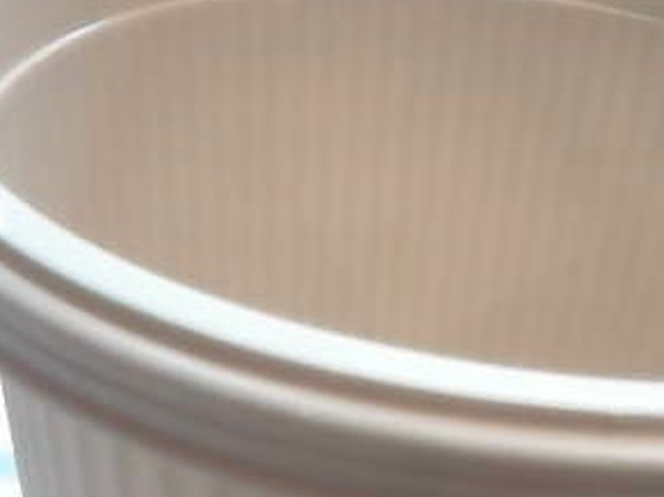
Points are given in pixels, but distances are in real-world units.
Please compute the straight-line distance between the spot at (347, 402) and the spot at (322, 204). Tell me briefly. It comes to 21.1 cm.
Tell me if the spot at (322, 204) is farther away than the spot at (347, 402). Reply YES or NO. YES
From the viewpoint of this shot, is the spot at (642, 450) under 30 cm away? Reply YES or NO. YES
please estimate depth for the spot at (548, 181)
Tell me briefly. It's 33.4 cm away.
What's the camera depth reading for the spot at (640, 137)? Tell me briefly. About 32.0 cm.
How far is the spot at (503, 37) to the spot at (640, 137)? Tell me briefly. ~5.5 cm
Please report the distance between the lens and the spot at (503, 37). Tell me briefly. The spot at (503, 37) sits about 32.2 cm away.
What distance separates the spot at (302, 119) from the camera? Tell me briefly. Looks like 31.8 cm.
